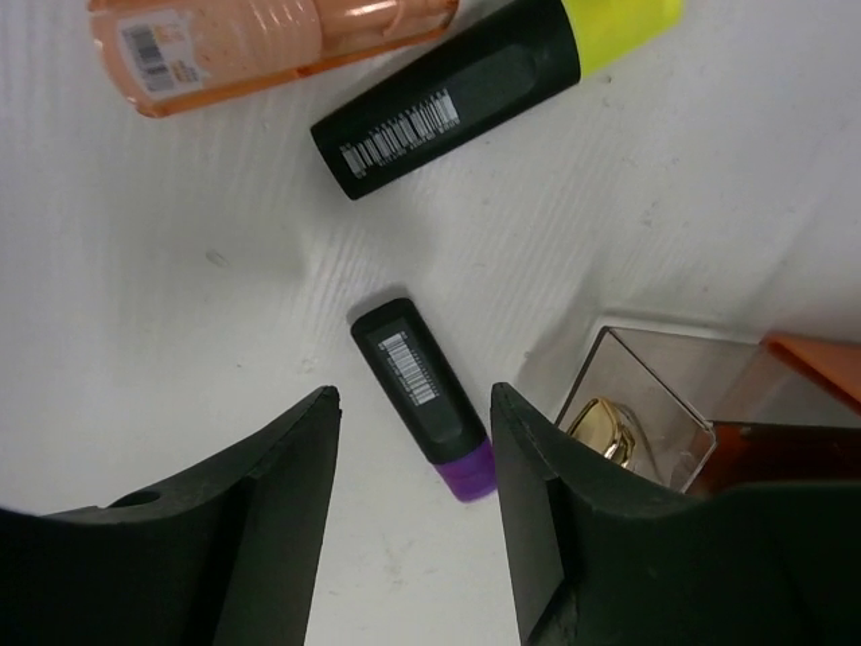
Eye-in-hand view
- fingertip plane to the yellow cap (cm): 6.8
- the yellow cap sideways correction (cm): right: 5.2
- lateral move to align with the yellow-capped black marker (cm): right: 3.1
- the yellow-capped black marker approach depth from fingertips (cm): 6.2
